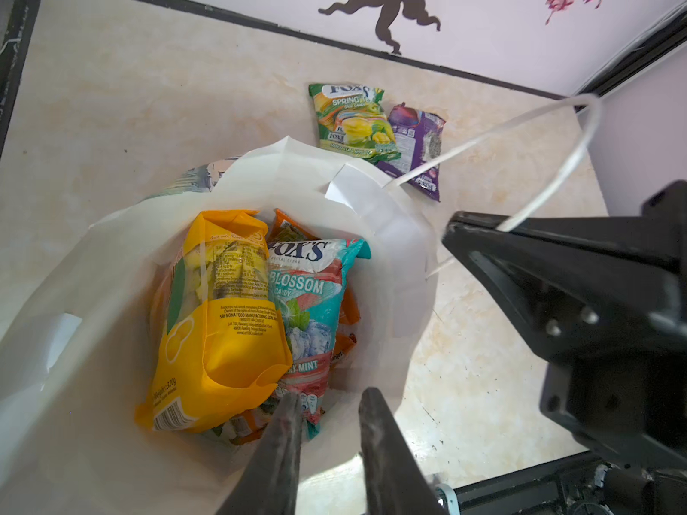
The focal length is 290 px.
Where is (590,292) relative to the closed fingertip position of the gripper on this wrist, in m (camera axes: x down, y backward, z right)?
(-0.035, -0.017, 0.098)

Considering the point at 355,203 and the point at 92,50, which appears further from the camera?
the point at 92,50

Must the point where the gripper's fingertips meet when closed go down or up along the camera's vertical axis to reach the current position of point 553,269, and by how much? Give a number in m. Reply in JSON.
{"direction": "up", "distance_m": 0.043}

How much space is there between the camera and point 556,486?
1.566 feet

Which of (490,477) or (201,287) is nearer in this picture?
(201,287)

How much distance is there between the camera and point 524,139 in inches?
26.14

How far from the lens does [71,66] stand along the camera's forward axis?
0.368 metres

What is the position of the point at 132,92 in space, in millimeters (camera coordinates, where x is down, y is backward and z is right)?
(-223, -389, -305)

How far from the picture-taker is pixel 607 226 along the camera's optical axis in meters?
0.121

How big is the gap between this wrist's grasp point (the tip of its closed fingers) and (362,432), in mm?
14

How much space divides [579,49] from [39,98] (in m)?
1.037

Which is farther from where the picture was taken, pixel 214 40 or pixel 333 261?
pixel 214 40

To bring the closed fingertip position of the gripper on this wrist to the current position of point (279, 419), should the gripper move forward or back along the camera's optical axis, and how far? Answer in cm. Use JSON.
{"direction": "back", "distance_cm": 1.7}

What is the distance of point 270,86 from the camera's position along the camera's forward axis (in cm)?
46.9

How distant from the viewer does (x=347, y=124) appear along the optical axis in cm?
46.4

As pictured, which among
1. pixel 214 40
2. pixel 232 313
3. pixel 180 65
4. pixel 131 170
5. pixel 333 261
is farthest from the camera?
pixel 214 40

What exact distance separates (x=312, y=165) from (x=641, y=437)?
0.189m

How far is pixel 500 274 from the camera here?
0.492 feet

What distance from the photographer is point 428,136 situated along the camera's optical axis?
524 mm

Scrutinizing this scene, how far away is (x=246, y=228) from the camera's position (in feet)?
0.839

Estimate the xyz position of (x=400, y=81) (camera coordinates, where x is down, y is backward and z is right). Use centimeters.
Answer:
(-33.5, -57.6, 11.5)

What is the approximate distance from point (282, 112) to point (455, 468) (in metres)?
0.573

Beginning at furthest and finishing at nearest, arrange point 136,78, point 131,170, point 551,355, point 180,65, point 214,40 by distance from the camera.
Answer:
1. point 214,40
2. point 180,65
3. point 136,78
4. point 131,170
5. point 551,355

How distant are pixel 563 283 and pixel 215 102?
1.589 ft

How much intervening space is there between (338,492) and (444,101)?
0.667 meters

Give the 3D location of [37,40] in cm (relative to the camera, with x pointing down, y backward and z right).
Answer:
(-27.8, -35.9, -42.0)

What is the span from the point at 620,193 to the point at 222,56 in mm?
935
